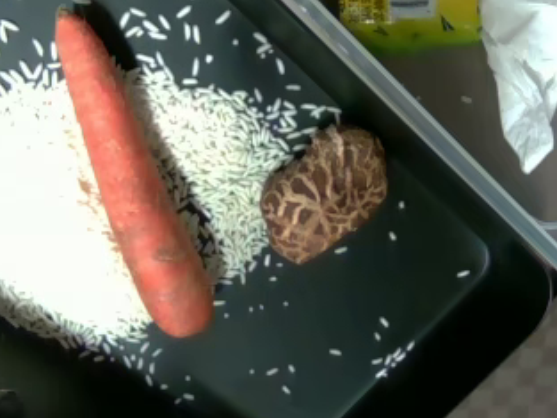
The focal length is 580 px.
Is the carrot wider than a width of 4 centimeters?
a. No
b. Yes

a

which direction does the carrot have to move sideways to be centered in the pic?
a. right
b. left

a

